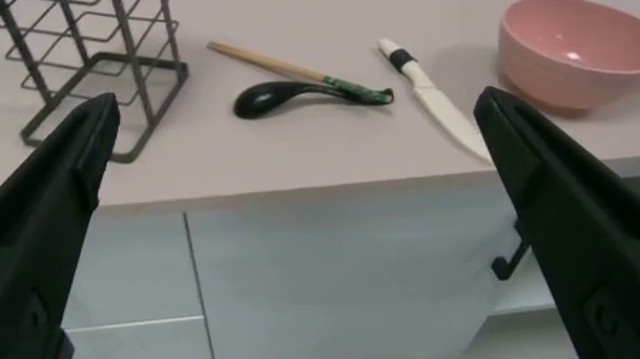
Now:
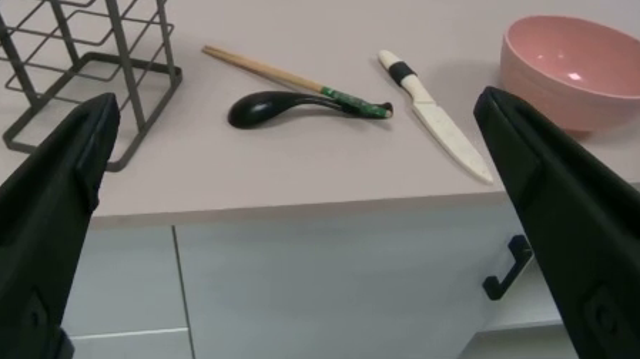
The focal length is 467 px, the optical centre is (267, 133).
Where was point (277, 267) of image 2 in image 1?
[286, 251]
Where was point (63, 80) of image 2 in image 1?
[76, 78]
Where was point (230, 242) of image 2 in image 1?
[239, 228]
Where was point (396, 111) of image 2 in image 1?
[397, 97]
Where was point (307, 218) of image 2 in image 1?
[312, 202]
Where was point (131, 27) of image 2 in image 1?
[137, 25]
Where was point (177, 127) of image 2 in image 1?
[185, 119]
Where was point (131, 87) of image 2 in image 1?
[140, 82]
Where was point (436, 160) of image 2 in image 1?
[437, 141]
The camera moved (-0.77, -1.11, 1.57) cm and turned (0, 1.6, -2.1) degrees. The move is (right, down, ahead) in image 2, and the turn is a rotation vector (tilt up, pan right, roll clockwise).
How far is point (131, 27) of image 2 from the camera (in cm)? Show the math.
Match in image 1: (137, 25)
Lens distortion: small
Corrected for the turn = (137, 25) rotated by (0, -1.6, 2.1) degrees = (127, 19)
Parallax in y = 19 - 27 = -8 px, too small to triangulate
Depth ~ 57.9 cm
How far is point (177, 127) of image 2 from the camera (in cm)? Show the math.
Match in image 1: (185, 119)
Lens distortion: small
Corrected for the turn = (185, 119) rotated by (0, -1.6, 2.1) degrees = (172, 116)
Parallax in y = 116 - 127 = -11 px
Pixels from centre = 116 - 133 = -17 px
Depth = (focal length * move down - pixels from centre * move ahead) / parallax = (467 * (-1.11) - (-17) * 1.57) / (-11) = (-518.37 - (-26.69)) / (-11) = -491.68 / (-11) = 44.7 cm
